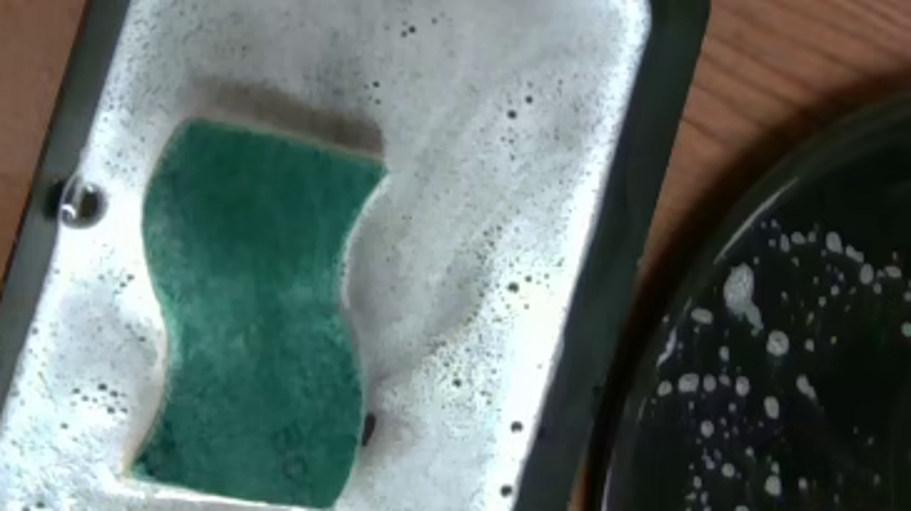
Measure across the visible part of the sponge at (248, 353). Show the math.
Actual span ≈ 11.3 cm
Edges: (236, 496), (269, 133)
Span in pixels = sqrt((269 - 236)^2 + (496 - 133)^2) = 364 px
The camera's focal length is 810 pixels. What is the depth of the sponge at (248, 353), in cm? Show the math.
Distance from the camera = focal length * actual span / span in pixels = 810 * 11.3 / 364 = 25.1 cm
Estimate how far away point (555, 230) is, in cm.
29.1
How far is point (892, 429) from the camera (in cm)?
33.6
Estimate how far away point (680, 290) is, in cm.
30.0
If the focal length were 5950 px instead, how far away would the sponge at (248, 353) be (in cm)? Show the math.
Distance from the camera = focal length * actual span / span in pixels = 5950 * 11.3 / 364 = 184.7 cm
